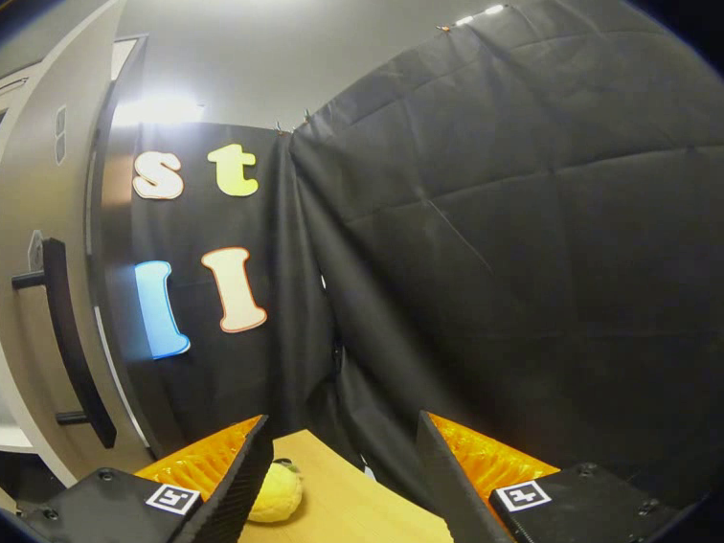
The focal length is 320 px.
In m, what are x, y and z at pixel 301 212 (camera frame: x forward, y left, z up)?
(1.182, 0.241, 0.273)

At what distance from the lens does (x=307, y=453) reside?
665mm

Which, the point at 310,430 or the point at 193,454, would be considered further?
the point at 310,430

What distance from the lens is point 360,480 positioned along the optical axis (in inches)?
20.96

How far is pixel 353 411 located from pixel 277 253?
0.695m

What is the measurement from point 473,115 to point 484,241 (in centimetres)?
33.3

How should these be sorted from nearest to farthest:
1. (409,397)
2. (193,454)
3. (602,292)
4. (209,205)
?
1. (193,454)
2. (602,292)
3. (409,397)
4. (209,205)

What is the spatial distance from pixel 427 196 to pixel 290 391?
79.7 centimetres

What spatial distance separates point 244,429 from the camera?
0.386 ft

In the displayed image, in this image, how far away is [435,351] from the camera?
72.9 centimetres

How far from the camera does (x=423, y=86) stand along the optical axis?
670 mm

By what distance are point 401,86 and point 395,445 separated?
4.042ft

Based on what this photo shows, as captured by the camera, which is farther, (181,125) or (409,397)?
(181,125)

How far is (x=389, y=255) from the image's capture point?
0.808 m

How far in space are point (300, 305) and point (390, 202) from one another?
0.520m

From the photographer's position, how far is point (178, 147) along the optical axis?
91.1cm

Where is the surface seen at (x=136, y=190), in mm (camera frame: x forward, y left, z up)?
(721, 689, 303)

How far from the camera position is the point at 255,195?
1117 millimetres

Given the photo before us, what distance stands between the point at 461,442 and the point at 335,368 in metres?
0.981

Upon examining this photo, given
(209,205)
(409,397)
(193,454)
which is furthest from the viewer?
(209,205)

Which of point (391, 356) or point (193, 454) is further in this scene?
point (391, 356)

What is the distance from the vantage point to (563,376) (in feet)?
1.522

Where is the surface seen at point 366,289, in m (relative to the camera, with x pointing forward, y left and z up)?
(0.919, -0.014, -0.063)
